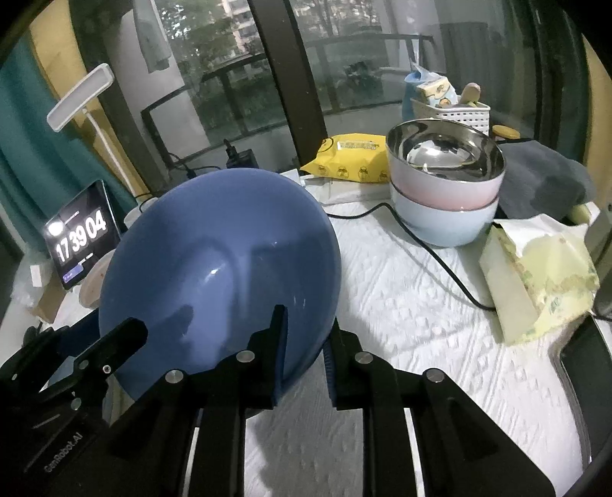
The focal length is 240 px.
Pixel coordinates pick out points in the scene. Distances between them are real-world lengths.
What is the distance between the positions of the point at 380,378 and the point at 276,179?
0.13m

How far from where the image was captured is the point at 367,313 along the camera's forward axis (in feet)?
0.64

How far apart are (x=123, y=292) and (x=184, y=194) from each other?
0.299 feet

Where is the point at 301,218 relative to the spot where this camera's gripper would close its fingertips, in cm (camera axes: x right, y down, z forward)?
(-0.2, -5.6, 1.7)

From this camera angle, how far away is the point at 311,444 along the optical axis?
127 mm

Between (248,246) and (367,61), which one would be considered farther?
(367,61)

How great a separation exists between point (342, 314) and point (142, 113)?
7.097 ft

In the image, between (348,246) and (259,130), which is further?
(259,130)

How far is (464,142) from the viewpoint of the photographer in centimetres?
17.5

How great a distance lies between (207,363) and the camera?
14.9 cm

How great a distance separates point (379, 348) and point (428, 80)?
33.1 centimetres

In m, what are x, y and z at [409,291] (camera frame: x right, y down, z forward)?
(0.096, 0.038, 0.197)

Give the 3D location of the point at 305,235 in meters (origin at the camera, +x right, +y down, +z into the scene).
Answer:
(0.002, -0.009, 0.146)

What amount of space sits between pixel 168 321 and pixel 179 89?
195.0 centimetres

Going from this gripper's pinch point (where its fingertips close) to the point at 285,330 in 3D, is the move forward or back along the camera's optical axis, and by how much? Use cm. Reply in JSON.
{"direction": "back", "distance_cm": 2.8}

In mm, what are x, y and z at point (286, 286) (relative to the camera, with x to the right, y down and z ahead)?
(-11, 26, 165)

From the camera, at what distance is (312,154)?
0.46m

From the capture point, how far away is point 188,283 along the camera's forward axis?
0.18 meters

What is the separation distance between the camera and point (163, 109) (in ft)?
4.64

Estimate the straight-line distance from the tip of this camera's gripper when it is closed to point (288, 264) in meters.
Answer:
0.05

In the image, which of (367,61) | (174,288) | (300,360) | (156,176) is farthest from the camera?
(156,176)

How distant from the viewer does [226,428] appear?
4.6 cm

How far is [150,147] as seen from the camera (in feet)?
5.25

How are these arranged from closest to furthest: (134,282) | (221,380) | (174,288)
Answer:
(221,380) < (134,282) < (174,288)

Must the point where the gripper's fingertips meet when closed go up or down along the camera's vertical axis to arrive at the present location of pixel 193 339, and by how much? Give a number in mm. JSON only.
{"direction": "down", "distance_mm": 32}

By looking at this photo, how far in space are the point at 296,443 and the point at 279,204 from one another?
0.18 meters

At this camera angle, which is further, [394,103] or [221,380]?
[394,103]
